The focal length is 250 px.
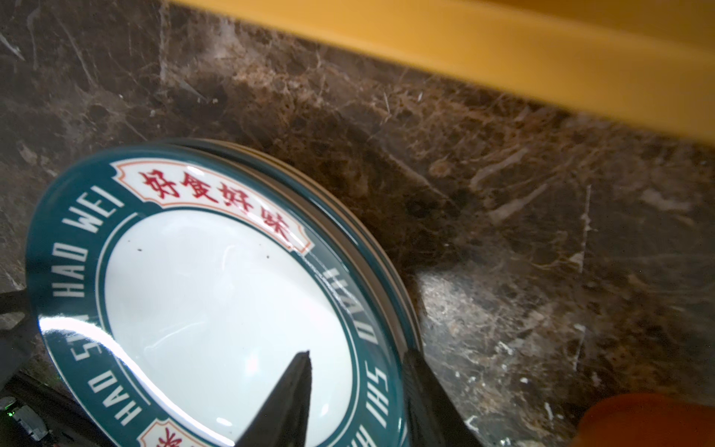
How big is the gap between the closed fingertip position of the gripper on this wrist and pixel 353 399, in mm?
42

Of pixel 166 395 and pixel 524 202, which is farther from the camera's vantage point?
pixel 166 395

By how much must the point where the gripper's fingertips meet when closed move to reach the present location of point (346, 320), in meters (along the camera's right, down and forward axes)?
(-0.004, -0.011, 0.012)

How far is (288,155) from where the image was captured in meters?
0.12

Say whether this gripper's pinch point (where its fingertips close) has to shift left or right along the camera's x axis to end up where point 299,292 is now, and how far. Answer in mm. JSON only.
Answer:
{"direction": "left", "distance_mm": 27}

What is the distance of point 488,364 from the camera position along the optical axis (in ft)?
0.41

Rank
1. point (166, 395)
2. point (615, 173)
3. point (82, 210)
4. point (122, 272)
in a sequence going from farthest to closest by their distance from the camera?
point (166, 395) > point (122, 272) > point (82, 210) > point (615, 173)

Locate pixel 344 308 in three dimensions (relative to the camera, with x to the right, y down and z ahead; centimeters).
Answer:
(-0.5, 3.3, 10.1)

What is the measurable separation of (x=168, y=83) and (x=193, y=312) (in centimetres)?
11.4

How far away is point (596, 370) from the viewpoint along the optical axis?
0.377 ft

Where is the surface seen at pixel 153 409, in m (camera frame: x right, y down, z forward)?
(-0.129, 0.111, 0.158)

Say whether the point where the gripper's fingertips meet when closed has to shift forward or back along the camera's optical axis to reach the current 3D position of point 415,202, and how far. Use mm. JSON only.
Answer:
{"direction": "forward", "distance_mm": 18}

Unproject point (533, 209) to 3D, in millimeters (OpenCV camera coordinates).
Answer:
(72, -5, 102)

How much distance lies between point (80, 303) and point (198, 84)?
5.12 inches

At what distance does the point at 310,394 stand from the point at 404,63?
0.412ft

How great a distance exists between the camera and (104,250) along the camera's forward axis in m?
0.13

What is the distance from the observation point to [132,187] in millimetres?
107

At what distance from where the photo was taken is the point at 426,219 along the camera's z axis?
0.11 meters

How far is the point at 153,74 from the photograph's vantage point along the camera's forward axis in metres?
0.12

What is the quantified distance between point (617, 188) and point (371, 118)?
3.82 inches

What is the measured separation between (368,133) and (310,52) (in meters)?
0.04

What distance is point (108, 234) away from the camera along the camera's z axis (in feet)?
0.41

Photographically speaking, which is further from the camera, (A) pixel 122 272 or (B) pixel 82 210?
(A) pixel 122 272

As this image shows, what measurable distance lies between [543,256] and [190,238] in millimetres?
163

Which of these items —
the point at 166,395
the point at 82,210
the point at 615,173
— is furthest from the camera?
the point at 166,395

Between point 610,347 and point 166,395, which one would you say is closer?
point 610,347

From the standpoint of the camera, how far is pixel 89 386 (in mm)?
145
